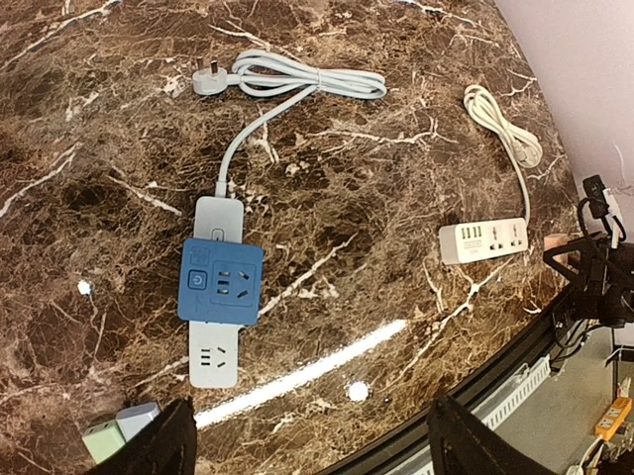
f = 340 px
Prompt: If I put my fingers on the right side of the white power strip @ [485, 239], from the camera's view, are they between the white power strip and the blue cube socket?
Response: No.

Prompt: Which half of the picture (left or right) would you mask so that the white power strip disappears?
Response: Right.

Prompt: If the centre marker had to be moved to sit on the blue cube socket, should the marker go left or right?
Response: Left.

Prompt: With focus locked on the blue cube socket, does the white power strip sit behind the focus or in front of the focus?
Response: Behind the focus.

